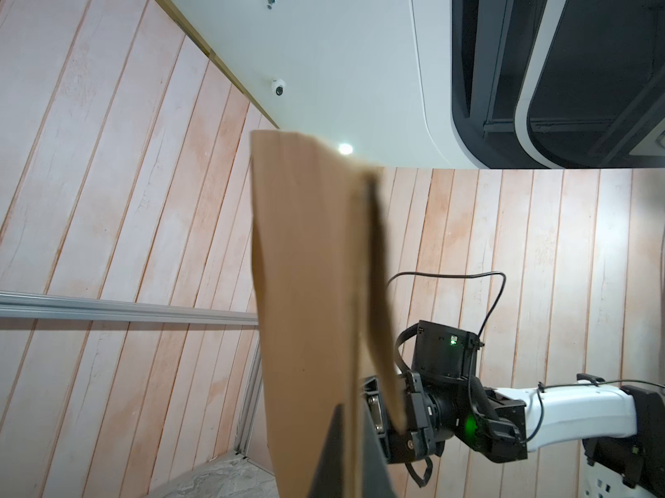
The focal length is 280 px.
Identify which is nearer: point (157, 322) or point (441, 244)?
point (157, 322)

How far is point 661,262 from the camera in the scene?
596 millimetres

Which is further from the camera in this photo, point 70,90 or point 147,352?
point 147,352

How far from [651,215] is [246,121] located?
105.7 centimetres

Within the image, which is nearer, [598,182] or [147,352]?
[147,352]

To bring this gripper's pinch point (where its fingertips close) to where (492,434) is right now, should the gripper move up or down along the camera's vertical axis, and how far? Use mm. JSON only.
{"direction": "down", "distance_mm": 132}

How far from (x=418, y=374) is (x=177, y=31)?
777 millimetres

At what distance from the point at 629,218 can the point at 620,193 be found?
6.2 cm

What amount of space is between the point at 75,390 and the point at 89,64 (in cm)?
52.7

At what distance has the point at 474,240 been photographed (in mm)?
782

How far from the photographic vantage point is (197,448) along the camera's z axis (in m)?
0.751

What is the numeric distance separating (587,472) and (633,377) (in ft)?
1.171

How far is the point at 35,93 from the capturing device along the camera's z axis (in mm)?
449

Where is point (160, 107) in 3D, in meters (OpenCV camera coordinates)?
(-0.354, -0.276, 0.611)

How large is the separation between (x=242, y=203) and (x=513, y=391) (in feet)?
2.461

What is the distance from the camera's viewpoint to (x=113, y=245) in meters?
0.557

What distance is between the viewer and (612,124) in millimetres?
2228

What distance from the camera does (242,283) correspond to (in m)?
0.847

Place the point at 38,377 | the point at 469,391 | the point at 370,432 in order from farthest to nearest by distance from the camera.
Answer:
1. the point at 38,377
2. the point at 469,391
3. the point at 370,432

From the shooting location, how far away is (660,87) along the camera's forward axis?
1.800 m

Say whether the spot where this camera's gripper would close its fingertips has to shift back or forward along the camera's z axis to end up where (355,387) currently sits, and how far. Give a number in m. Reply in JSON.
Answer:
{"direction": "back", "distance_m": 0.022}

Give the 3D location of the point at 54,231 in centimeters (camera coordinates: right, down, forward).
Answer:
(-44.6, -2.6, 48.2)

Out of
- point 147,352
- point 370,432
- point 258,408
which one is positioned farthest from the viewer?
point 258,408

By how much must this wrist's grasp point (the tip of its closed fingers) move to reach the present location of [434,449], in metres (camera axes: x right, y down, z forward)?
(0.084, 0.113, 0.142)

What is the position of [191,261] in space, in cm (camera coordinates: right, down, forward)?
(-33.9, 3.0, 70.2)

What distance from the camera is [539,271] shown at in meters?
0.697

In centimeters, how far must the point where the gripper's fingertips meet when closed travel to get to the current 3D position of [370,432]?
1.9
